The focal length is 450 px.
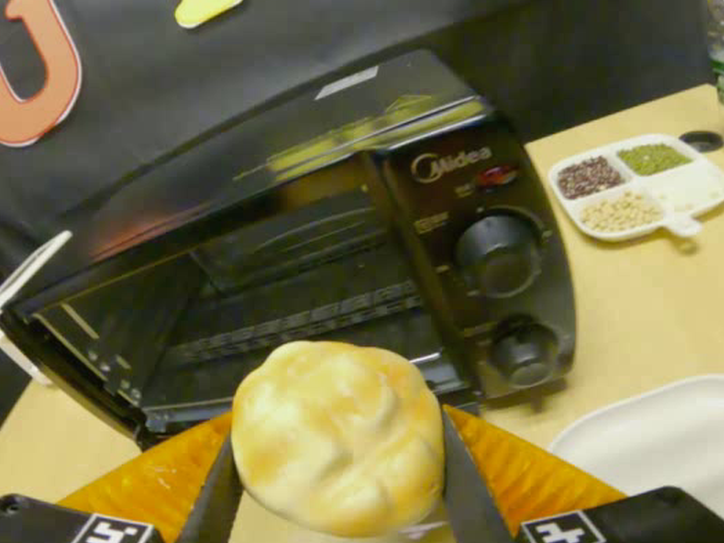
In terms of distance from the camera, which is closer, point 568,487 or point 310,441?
point 568,487

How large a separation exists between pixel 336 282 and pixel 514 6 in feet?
1.57

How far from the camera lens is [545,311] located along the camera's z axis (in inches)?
8.22

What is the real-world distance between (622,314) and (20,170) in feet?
2.91

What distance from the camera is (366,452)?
0.361ft

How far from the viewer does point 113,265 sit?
0.661ft

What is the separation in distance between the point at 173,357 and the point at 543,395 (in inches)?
11.24

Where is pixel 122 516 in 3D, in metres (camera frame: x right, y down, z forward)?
(-0.051, 0.063, 0.072)

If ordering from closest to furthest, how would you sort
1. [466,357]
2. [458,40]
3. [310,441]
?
1. [310,441]
2. [466,357]
3. [458,40]

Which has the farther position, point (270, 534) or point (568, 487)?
point (270, 534)

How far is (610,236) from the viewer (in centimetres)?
33.6

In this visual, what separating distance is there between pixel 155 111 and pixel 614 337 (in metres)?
0.64

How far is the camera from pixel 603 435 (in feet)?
0.71

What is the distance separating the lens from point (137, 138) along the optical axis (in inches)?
22.77

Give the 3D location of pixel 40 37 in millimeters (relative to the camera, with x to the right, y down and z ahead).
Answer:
(-504, -409, 460)

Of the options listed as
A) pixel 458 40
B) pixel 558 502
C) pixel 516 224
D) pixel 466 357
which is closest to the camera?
pixel 558 502

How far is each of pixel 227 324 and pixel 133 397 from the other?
0.367ft

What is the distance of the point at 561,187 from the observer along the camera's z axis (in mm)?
412

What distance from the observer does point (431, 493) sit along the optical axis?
0.11 m

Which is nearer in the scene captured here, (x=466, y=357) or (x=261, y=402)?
(x=261, y=402)

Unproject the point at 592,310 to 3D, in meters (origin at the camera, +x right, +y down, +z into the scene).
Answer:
(0.174, 0.036, 0.301)

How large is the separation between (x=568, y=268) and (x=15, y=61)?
824 mm

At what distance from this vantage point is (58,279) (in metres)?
0.22
